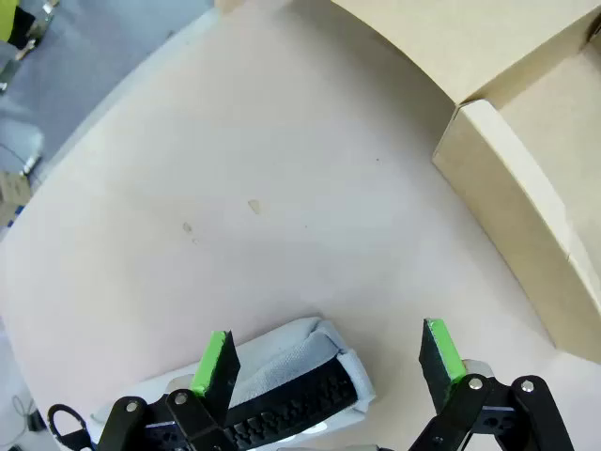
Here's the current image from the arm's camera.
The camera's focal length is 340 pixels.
depth to the surface at (455, 323) (cm):
22.2
camera depth of the surface at (406, 334) (cm):
22.8
the surface at (406, 334) ↔ the surface at (527, 225) distance (cm):
11.4
the surface at (321, 184) distance from lens (cm):
25.3
deeper of the surface at (527, 225) and the surface at (408, 87):
surface at (408, 87)
